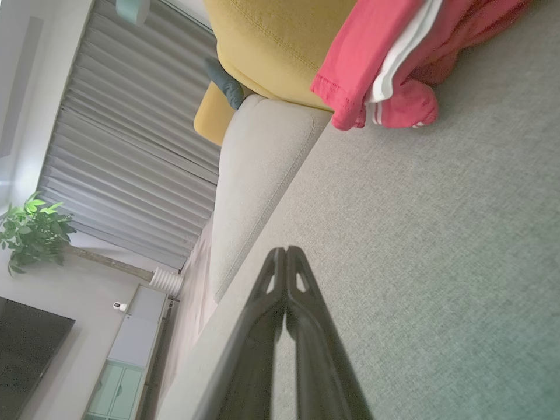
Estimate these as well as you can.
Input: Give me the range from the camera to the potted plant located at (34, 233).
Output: The camera is 2939 millimetres from the potted plant located at (34, 233).
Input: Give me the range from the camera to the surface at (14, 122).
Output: The camera is 3188 millimetres from the surface at (14, 122).
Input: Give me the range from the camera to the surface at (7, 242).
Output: The camera is 2873 millimetres from the surface at (7, 242).
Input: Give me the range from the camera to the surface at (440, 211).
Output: The camera is 170 millimetres from the surface at (440, 211).
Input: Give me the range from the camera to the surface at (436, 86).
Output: The camera is 223 millimetres from the surface at (436, 86).
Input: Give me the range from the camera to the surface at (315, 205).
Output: The camera is 308 millimetres from the surface at (315, 205).
